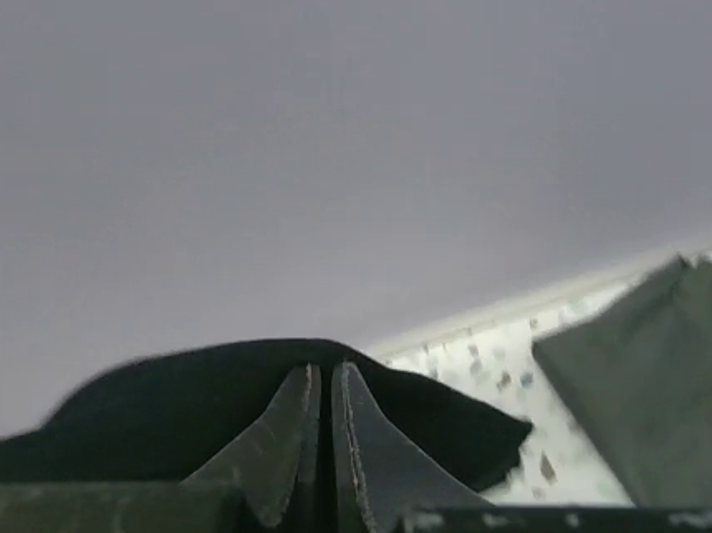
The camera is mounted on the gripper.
which is nearer, point (376, 293) or point (73, 171)
Reply in plain English. -> Closer: point (73, 171)
How far is point (148, 43) from where the picture was taken? A rough figure will do. Reply in plain English. -> The depth is 44 centimetres.
Between point (43, 386) and point (270, 224), which is at greater depth? Reply in plain English. -> Point (43, 386) is further away.
Could you work out the distance between point (148, 43) and point (376, 293)? A rough figure will do. Reply in plain English. -> roughly 33 centimetres
Along the viewing direction, how far away is point (161, 199)? A rough figure will do. Reply in plain English. -> It's about 54 centimetres away.
How far is point (161, 199) to point (43, 386)? A rough figure will do. Reply in plain English. -> Roughly 32 centimetres.
distance camera point (687, 436)
A rough figure will do. Reply in plain English. -> It's about 53 centimetres away.
